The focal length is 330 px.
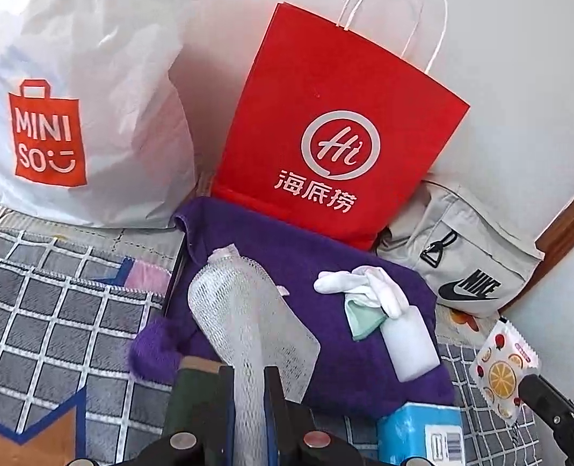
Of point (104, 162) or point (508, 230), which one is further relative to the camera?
point (508, 230)

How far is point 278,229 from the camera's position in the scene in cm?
40.0

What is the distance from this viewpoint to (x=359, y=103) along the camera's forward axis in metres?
0.311

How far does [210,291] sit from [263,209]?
0.905ft

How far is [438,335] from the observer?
0.453 metres

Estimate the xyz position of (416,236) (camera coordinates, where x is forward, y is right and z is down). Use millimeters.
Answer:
(457, 189, 0)

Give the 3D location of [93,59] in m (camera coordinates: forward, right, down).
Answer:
(0.185, -0.131, -0.134)

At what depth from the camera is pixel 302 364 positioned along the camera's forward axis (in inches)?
5.83

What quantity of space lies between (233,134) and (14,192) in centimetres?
25.5

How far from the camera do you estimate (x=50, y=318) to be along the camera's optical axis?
234 mm

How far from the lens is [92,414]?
196 mm

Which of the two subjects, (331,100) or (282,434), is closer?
(282,434)

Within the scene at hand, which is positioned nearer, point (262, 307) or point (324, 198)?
point (262, 307)

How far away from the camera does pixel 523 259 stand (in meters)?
0.480

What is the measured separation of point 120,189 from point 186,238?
85mm

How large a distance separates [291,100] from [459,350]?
0.424 meters

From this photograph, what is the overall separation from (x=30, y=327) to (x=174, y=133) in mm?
226

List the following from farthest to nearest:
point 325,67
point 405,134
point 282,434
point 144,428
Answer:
1. point 405,134
2. point 325,67
3. point 144,428
4. point 282,434

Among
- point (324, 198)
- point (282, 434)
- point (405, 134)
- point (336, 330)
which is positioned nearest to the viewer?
point (282, 434)

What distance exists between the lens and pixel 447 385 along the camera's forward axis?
331 millimetres

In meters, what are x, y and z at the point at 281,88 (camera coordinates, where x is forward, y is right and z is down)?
(0.303, -0.002, -0.142)

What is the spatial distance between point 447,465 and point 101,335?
34.9 cm

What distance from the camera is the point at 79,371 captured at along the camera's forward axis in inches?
8.51
